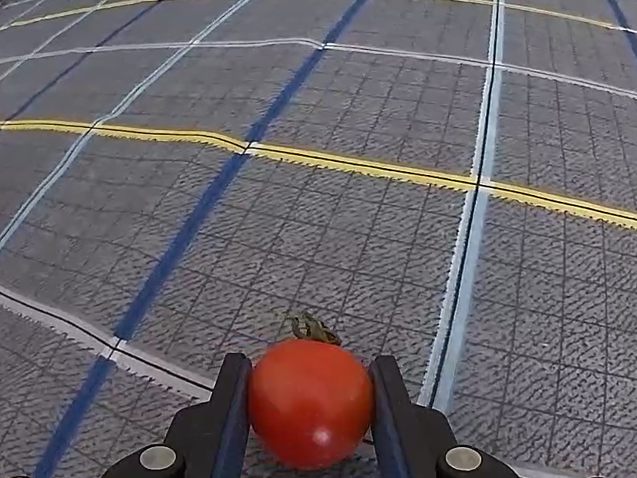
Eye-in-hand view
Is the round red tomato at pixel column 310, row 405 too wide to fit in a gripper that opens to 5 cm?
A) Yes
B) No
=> B
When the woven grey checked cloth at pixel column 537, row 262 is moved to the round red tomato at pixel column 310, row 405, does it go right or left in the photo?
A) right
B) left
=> B
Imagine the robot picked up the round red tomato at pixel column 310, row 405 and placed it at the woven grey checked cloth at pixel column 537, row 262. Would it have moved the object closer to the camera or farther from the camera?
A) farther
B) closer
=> A
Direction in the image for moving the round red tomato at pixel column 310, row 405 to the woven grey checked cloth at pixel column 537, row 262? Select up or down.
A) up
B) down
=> A
